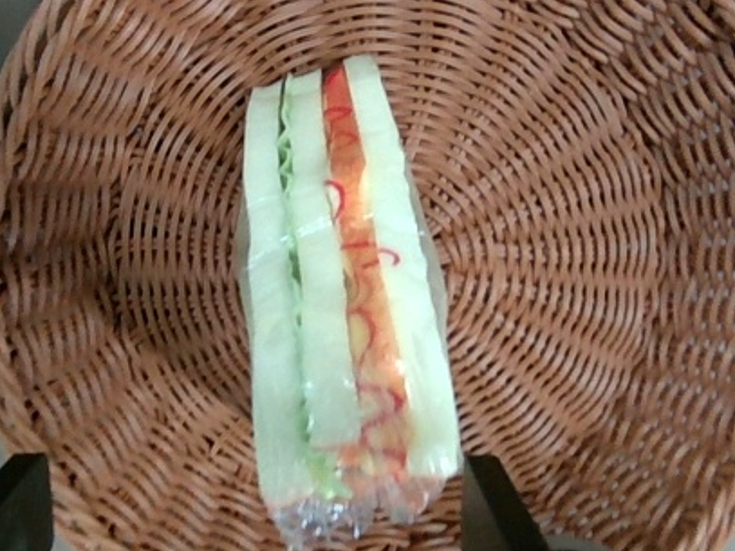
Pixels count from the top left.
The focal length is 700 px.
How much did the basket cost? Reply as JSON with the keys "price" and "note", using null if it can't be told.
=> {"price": null, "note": "The photo does not show what the basket cost."}
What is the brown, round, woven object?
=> A wicker-style basket
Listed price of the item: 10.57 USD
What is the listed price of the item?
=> 10.57 USD
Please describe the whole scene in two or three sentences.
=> A long sandwich in clear wrapping, with white bread and green and orange-red fillings, lies in a round brown woven basket. The dark tips of a gripper show at the lower left and at the bottom of the photo.
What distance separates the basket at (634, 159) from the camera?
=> 27.6 cm
